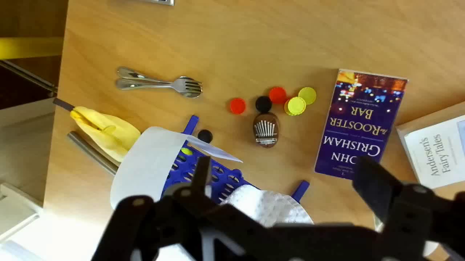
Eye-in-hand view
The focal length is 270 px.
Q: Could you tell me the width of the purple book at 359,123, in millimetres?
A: Around 105 mm, I'd say.
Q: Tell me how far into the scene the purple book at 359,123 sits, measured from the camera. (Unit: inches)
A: The purple book at 359,123 sits about 18 in away.
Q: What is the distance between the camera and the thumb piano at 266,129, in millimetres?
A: 497 mm.
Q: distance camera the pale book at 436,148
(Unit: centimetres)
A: Its depth is about 43 cm.
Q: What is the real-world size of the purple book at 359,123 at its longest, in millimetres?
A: I'd put the purple book at 359,123 at 189 mm.
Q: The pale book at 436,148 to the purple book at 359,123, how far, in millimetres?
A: It comes to 124 mm.
